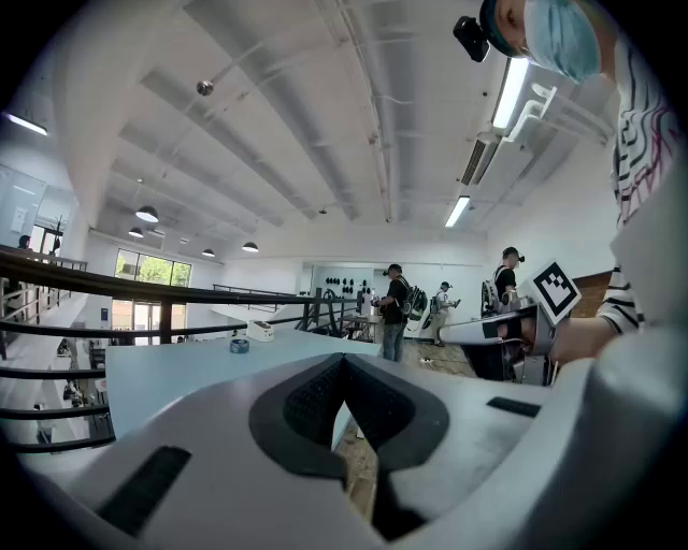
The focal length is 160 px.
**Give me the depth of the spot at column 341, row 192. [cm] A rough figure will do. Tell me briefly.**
Somewhere near 401 centimeters.

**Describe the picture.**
A fisheye view past a gripper's dark jaws shows a light blue table by a black railing in a bright, white-ceilinged room, with a masked person close by on the right and others wearing caps and backpacks further back.

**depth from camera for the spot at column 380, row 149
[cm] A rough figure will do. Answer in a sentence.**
That's 223 centimeters.

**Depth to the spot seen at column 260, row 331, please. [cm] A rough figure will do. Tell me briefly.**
Somewhere near 86 centimeters.

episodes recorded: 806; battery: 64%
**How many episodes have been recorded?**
806 episodes have been recorded.

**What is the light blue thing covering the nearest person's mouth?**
A face mask

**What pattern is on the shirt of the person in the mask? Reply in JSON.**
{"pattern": "stripes"}

